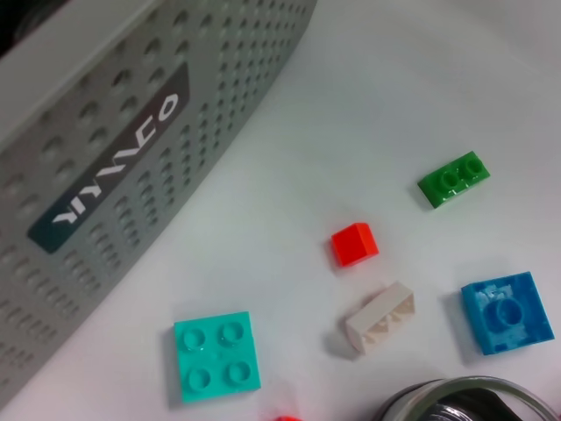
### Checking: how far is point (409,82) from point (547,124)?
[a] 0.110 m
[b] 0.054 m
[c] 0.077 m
[c] 0.077 m

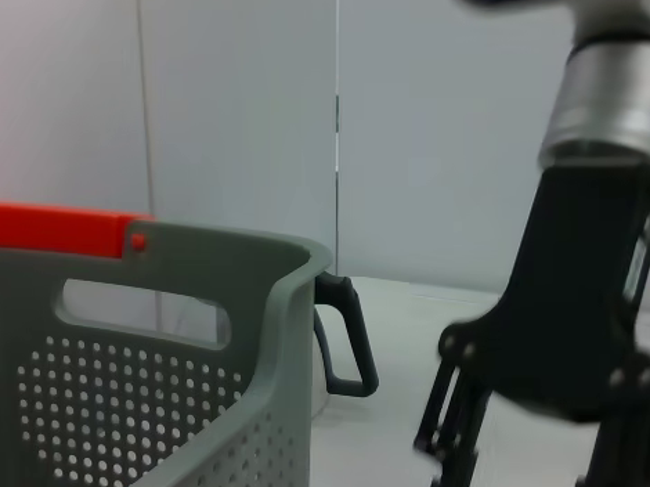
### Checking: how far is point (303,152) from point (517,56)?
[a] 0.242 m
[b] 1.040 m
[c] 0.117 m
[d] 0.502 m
[a] 0.242 m

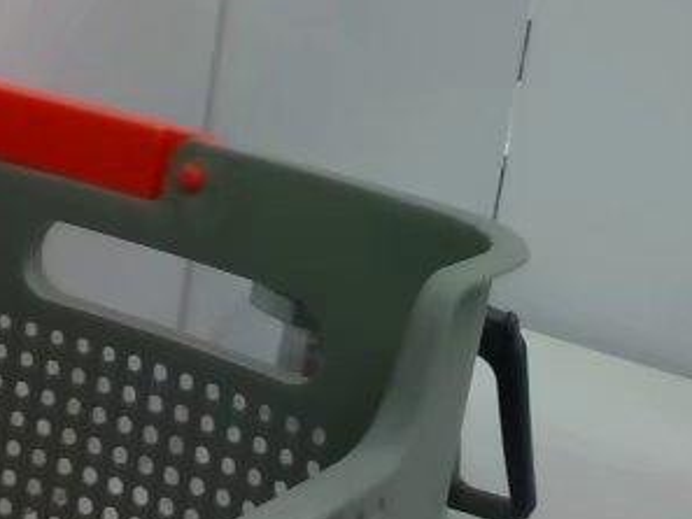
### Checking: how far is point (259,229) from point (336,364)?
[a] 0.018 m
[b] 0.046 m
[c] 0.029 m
[b] 0.046 m

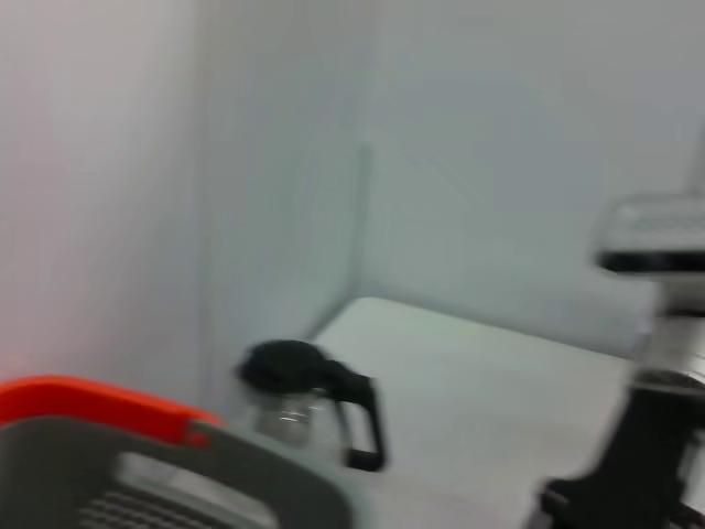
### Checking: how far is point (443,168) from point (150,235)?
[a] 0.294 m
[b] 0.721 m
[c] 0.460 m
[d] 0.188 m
[c] 0.460 m

